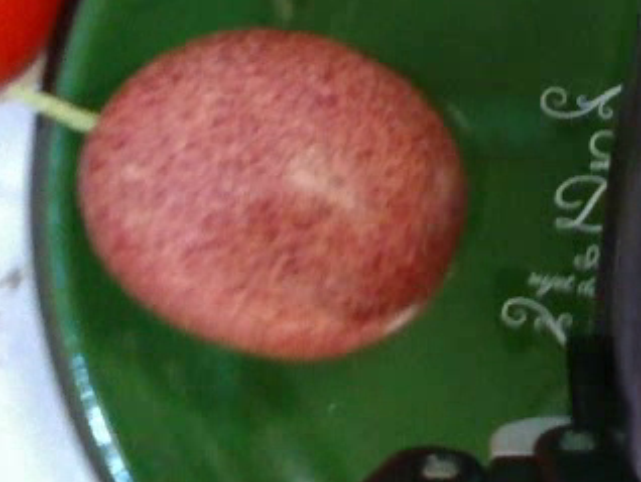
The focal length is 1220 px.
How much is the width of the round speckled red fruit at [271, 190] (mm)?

around 65 millimetres

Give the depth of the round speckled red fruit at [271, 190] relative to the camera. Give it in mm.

around 197 millimetres

